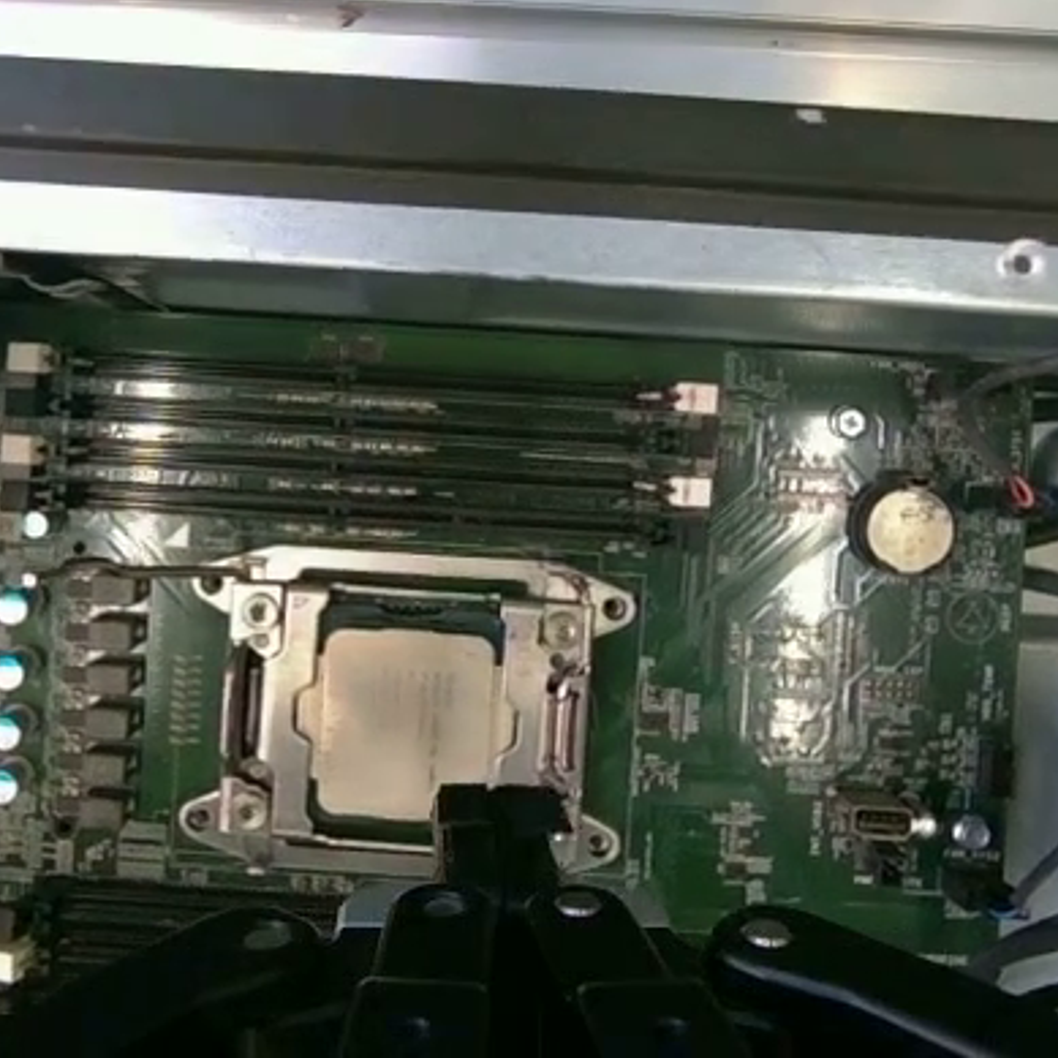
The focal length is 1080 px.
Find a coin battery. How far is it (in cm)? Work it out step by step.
Position in the image: (907, 529)
Opposite edges: (847, 524), (956, 524)
Apparent size = 956 - 847 = 109 px
True size ≈ 2.4 cm
Distance from the camera = focal length × true size / apparent size = 1080 × 2.4 / 109 = 23.8 cm
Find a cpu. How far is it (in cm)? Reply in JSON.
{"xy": [398, 727], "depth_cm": 24.8}
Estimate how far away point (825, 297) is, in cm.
10.6
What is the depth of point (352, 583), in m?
0.253
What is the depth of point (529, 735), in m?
0.248
